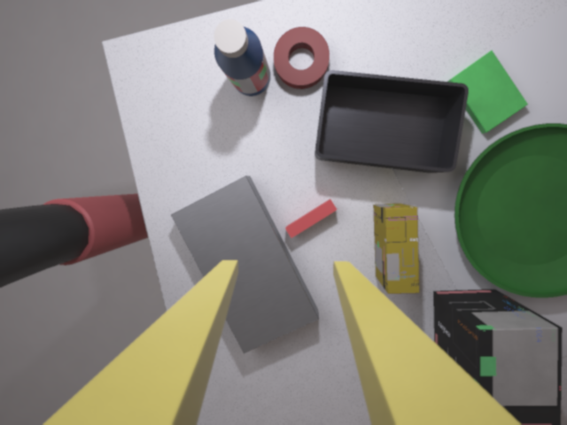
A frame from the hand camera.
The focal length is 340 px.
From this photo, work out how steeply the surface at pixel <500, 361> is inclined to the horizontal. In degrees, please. 0°
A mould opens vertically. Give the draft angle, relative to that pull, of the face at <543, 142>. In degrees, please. 69°
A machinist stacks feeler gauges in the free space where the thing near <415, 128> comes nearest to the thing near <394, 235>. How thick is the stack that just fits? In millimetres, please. 42 millimeters
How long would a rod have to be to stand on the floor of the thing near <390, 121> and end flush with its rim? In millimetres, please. 49 millimeters
